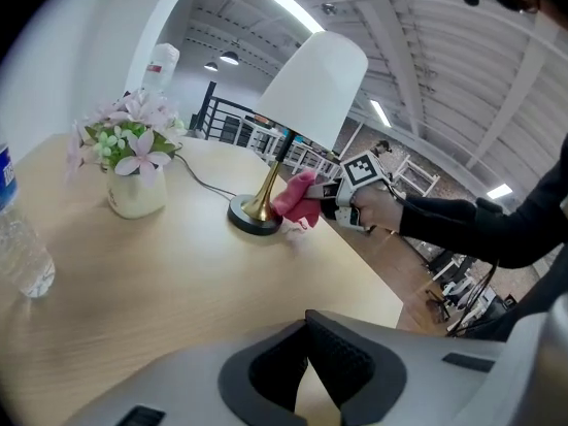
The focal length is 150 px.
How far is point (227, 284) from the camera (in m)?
0.209
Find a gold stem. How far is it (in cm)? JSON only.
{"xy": [258, 207], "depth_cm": 32.9}
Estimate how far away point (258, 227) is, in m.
0.312
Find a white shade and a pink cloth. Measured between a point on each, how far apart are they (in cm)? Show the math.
White shade: pixel (310, 96), depth ≈ 19.6 cm
Pink cloth: pixel (290, 204), depth ≈ 36.9 cm
Offset in the image plane ≈ 15.2 cm
Depth offset = 36.9 − 19.6 = 17.3 cm
Straight-line distance = √(offset in the image plane² + depth offset²) = √(15.2² + 17.3²) = 23.0 cm
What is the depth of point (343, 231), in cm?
262.0
